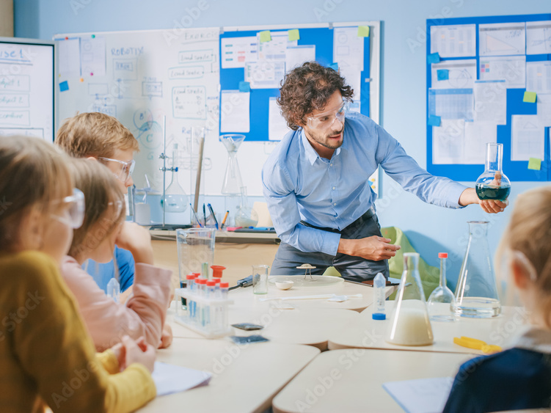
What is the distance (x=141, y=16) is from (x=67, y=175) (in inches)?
143

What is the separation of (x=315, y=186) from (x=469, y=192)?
67cm

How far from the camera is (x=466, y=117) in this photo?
367 cm

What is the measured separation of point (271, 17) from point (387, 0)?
0.80 meters

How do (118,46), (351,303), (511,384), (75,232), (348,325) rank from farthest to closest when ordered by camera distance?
1. (118,46)
2. (351,303)
3. (348,325)
4. (75,232)
5. (511,384)

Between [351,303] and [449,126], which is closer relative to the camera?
[351,303]

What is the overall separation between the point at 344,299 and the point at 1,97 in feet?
10.8

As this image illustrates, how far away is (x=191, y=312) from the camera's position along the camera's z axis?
1.53 meters

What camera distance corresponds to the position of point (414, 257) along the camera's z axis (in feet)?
4.52

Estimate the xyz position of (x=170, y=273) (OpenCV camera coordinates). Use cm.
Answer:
(-25, 16, 134)

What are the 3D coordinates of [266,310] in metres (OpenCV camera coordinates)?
(-0.03, 0.32, 1.76)

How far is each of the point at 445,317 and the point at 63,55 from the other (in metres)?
3.74

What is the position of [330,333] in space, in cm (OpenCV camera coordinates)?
(14, 33, 149)

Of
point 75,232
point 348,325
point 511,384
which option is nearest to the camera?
point 511,384

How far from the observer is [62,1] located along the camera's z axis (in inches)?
172

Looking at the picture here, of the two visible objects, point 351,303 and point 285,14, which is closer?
point 351,303

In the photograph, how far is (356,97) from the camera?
3.85m

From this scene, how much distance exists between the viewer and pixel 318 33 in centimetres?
388

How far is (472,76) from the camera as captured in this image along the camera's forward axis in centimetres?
366

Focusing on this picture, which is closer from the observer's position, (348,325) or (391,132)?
(348,325)

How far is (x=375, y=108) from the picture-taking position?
12.6 ft

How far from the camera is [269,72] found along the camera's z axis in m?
3.97

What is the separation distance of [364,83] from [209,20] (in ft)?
3.96
